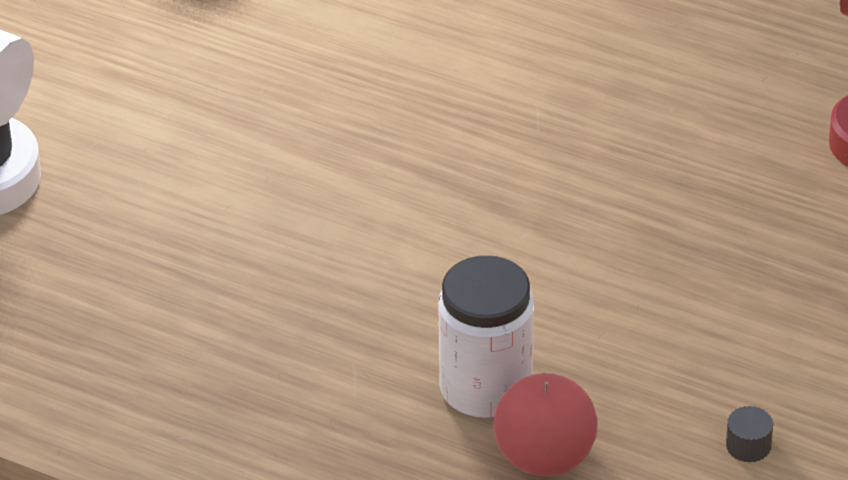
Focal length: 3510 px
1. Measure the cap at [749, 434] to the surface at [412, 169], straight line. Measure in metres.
0.42 meters
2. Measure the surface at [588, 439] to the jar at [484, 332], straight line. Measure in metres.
0.11 meters
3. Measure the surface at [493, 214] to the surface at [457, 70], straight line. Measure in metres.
0.18 meters
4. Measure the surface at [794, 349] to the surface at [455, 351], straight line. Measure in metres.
0.29 meters
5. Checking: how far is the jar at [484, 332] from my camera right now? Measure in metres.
2.70 meters
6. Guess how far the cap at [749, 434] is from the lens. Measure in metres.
2.72 meters
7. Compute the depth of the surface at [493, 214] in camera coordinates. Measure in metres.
2.94 meters
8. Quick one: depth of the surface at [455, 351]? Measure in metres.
2.73 meters
